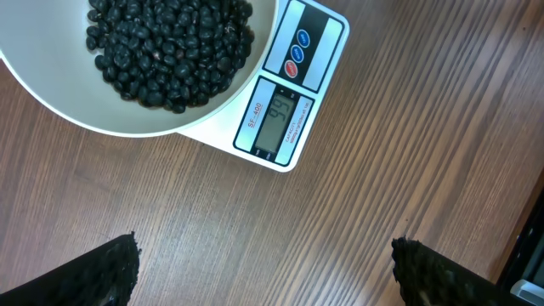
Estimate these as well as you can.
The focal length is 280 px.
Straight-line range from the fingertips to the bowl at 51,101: 15.9 cm.
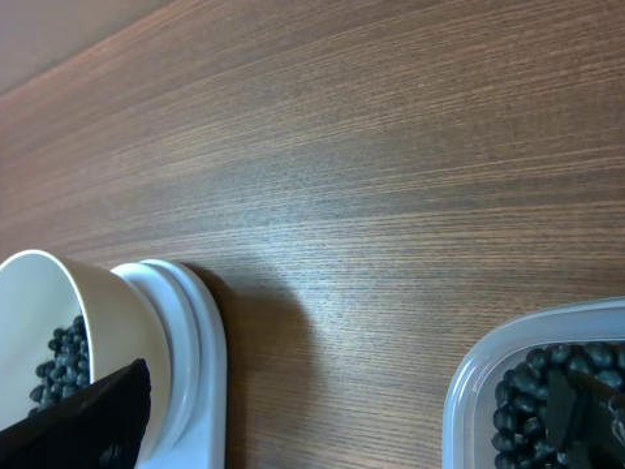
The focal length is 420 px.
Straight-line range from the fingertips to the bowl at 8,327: 32.9 cm.
